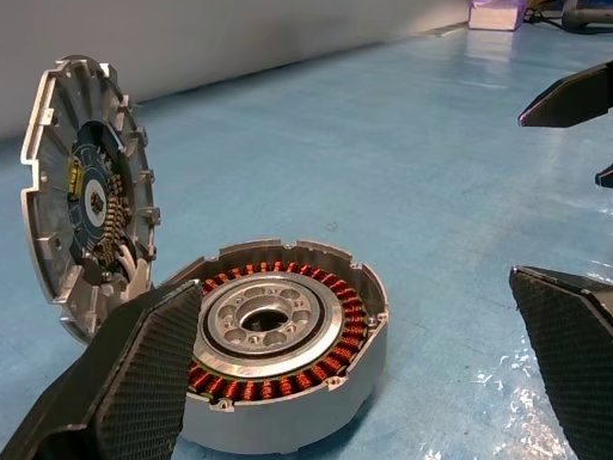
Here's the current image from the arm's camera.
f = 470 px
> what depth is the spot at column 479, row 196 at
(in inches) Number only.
14.1
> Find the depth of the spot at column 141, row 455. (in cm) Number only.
7.3
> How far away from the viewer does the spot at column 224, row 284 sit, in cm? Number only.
19.7
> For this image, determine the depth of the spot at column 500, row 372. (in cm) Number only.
20.9
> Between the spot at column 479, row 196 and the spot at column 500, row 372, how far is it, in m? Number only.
0.181
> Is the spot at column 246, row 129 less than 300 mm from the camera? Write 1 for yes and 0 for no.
0
